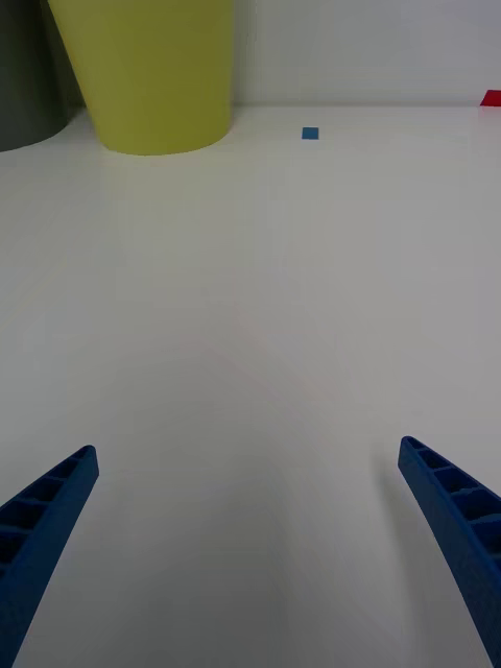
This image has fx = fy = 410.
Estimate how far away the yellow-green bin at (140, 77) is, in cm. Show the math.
Actual span ≈ 15.7 cm
Endpoints: (76, 77), (231, 77)
Span in the image = 231 − 76 = 155 px
Distance = focal length × actual span ÷ span in the image = 410 × 15.7 ÷ 155 = 41.5 cm
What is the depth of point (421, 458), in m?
0.13
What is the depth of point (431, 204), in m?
0.35
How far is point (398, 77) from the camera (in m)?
0.52
